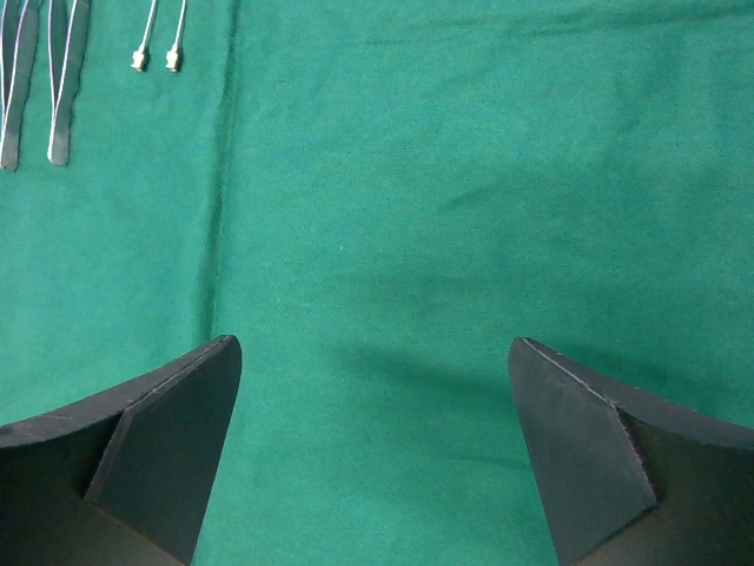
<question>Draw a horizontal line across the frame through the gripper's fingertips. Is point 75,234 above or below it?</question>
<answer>above</answer>
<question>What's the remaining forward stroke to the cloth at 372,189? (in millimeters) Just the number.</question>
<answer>88</answer>
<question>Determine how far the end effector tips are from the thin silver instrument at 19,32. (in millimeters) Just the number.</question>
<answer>286</answer>
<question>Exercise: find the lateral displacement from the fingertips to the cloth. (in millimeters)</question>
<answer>right: 2</answer>
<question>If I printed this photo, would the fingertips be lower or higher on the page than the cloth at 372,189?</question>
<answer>lower</answer>
